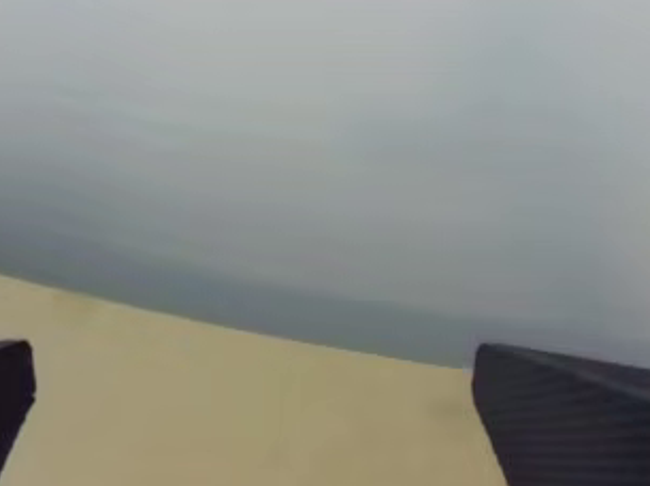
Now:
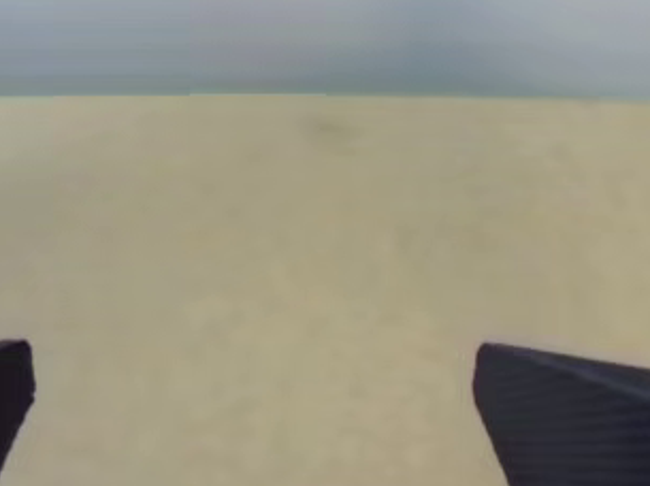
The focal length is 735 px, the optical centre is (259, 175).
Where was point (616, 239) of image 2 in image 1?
out of view
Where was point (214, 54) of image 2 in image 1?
[339, 271]
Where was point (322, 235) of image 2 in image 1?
out of view
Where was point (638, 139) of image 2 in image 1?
out of view
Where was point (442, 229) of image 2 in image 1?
out of view
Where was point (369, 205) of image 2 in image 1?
out of view
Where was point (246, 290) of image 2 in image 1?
out of view
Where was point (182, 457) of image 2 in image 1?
out of view
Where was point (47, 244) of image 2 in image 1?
out of view
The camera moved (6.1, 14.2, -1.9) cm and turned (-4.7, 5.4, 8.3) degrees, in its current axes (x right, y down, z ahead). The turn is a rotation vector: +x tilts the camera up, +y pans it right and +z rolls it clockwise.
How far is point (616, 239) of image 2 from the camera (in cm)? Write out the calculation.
Same point in image 1: out of view, so can't triangulate
Depth by eye ≈ 42.9 cm
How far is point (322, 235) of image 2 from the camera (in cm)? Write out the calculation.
Same point in image 1: out of view, so can't triangulate
Depth by eye ≈ 45.5 cm
